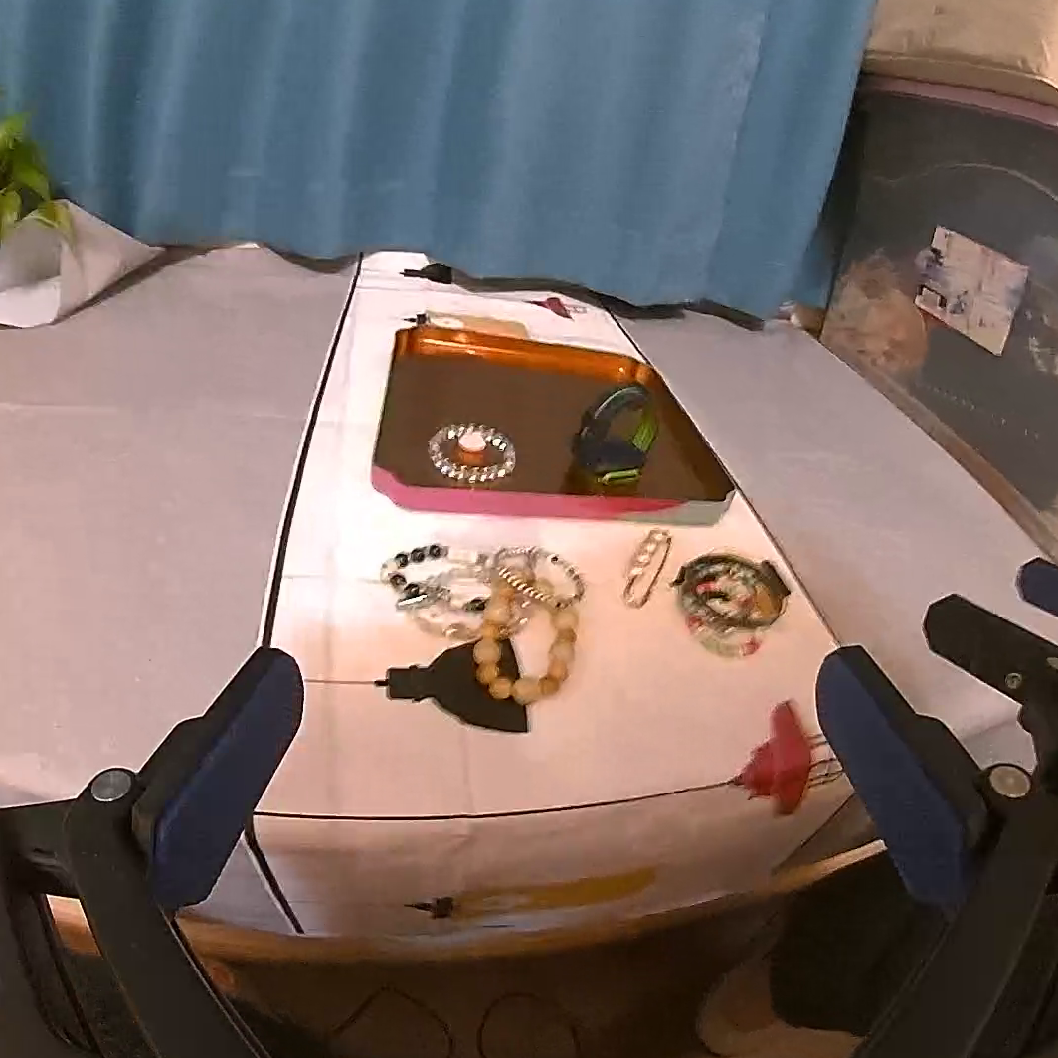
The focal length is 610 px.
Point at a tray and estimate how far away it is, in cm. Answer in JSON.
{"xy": [521, 388], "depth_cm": 53.4}
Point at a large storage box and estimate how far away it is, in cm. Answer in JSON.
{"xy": [1057, 263], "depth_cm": 44.8}
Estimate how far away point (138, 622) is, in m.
0.242
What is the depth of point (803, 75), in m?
0.632
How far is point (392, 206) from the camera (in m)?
0.699
